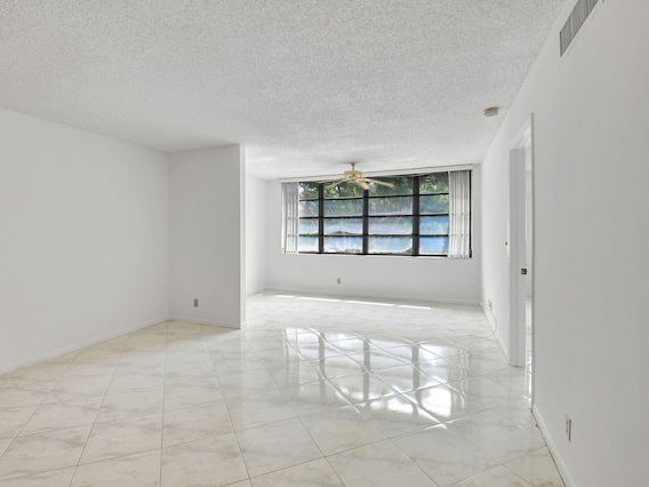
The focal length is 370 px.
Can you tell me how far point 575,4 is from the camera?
6.10ft

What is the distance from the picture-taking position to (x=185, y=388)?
309 cm

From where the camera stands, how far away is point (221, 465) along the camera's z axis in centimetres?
205

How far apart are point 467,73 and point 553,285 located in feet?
5.39

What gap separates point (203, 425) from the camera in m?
2.48

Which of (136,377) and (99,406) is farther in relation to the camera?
(136,377)

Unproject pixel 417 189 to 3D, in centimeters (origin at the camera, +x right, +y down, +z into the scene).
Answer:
(178, -104, 720)

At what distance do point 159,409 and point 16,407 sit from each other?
1.09 meters

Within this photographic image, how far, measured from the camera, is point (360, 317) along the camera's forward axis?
572 centimetres

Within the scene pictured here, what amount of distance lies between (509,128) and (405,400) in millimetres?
2697

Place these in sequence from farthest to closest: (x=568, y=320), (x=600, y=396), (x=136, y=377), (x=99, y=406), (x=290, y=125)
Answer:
(x=290, y=125) → (x=136, y=377) → (x=99, y=406) → (x=568, y=320) → (x=600, y=396)

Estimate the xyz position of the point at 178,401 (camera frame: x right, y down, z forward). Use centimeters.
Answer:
(-114, 123, 284)

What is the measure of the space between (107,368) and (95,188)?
211cm

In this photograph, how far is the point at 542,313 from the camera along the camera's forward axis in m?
2.43

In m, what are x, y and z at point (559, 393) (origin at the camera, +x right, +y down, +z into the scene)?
(1.29, 0.83, 2.10)

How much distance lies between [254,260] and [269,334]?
320 centimetres

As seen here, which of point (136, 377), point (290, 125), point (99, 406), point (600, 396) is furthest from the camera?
point (290, 125)

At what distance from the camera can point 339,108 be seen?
3493mm

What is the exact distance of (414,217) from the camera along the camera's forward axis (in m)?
7.23

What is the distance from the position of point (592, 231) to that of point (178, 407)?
281 centimetres

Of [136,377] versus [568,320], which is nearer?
[568,320]

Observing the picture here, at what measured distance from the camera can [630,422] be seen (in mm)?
1312

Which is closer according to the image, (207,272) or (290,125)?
(290,125)
